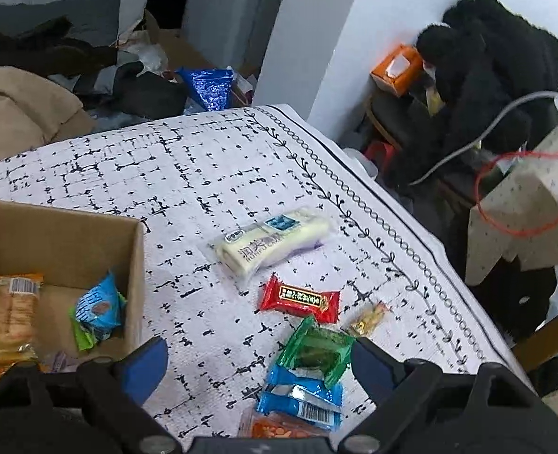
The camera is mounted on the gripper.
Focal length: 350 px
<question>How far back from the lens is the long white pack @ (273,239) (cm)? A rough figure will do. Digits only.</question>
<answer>32</answer>
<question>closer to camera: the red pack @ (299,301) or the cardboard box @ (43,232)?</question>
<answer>cardboard box</answer>
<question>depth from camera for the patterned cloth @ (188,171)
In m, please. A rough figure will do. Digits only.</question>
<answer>0.39</answer>
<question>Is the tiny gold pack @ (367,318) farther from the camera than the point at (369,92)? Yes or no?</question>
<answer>no</answer>
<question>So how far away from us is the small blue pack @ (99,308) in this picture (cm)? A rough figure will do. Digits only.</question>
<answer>22</answer>
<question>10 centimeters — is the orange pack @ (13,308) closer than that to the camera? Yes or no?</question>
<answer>no</answer>
